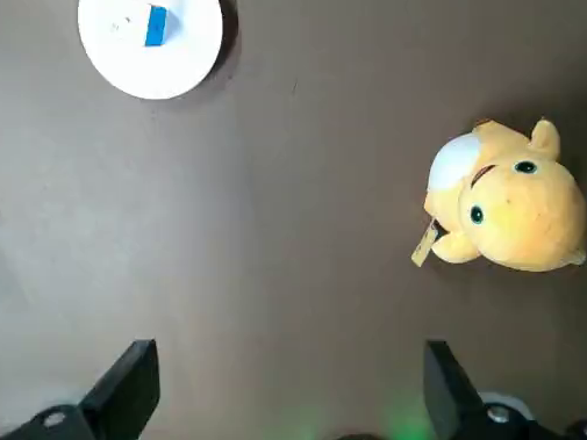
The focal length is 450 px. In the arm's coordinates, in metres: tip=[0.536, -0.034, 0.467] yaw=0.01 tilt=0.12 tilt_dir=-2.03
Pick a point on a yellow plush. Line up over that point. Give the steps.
Yellow plush: at (510, 209)
Going straight down, the gripper lands at: (332, 151)
Error right in the picture ≈ 0.162 m
Error up in the picture ≈ -0.020 m
Picture right, in the arm's axes = (cos(yaw), sin(yaw)) = (cos(0.01), sin(0.01)) = (1.000, 0.010)
Picture up, in the arm's axes = (-sin(yaw), cos(yaw)) = (-0.010, 1.000)
Move = error right × picture right + error up × picture up = 0.162 × (1.000, 0.010) + (-0.020) × (-0.010, 1.000) = (0.162, -0.018) m
New position = tip + move = (0.536, -0.034) + (0.162, -0.018) = (0.698, -0.052) m
Length of the move = √(0.162² + (-0.018)²) = 0.163 m
Already lined up (within 0.02 m)? 0.163 ≥ 0.02, so no
